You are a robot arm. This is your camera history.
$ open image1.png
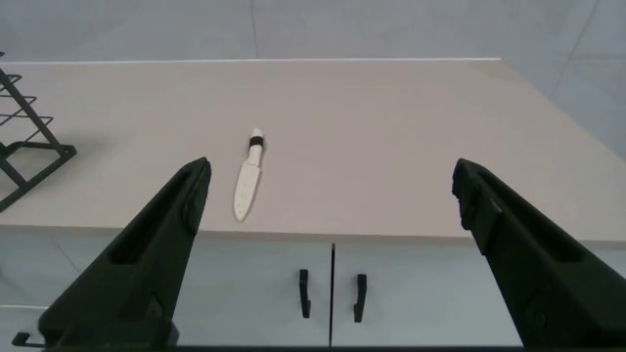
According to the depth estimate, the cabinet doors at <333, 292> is 493 mm from the camera.
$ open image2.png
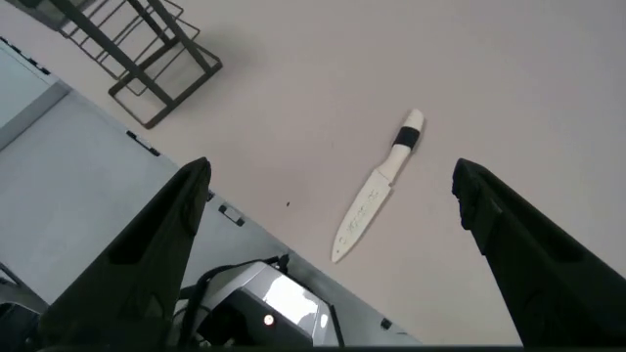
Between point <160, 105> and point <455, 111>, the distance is 394 mm.
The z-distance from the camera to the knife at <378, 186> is 341 mm.
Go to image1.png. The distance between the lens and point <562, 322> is 68 mm.
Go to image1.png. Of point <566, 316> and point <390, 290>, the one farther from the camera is point <390, 290>.
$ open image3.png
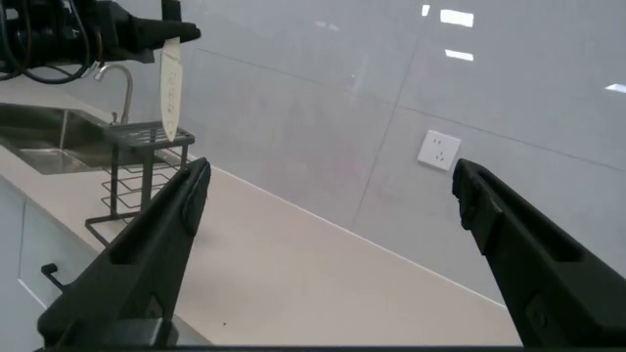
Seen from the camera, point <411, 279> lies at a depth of 724 mm.
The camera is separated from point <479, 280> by 846 mm.
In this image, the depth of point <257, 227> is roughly 755 mm.
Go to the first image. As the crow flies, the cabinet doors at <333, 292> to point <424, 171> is 229 mm.
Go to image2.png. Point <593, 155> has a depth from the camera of 316 mm.
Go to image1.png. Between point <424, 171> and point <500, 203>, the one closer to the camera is point <500, 203>.
